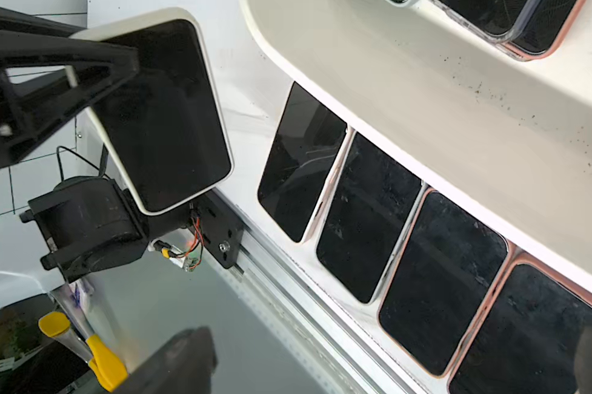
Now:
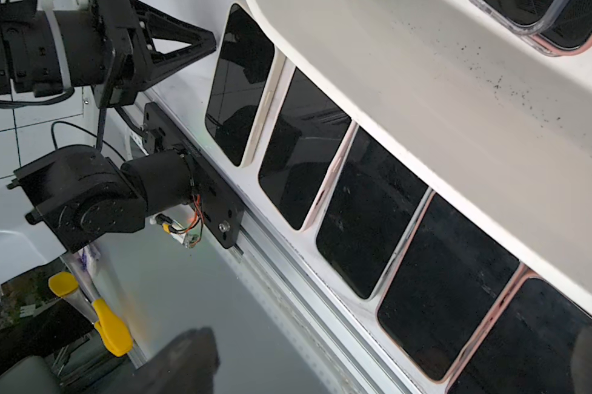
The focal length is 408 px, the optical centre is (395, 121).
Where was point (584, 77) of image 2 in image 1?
[552, 77]
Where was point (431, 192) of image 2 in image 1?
[425, 191]
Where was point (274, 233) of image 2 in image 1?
[274, 248]
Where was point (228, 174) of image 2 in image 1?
[227, 195]
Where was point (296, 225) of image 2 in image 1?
[296, 238]
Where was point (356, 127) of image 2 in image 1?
[353, 136]
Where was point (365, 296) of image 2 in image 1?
[366, 300]
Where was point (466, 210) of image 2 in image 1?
[463, 201]
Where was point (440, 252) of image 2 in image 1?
[435, 249]
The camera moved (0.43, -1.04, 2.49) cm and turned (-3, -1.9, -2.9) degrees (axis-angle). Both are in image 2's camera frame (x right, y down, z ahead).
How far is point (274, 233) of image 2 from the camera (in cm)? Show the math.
In image 1: (274, 248)
Lens distortion: small, but non-square pixels can throw off triangulation
Depth by eye ≈ 41.8 cm
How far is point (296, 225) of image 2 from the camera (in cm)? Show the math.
In image 1: (296, 238)
Lens distortion: small, but non-square pixels can throw off triangulation
Depth by eye ≈ 39.3 cm
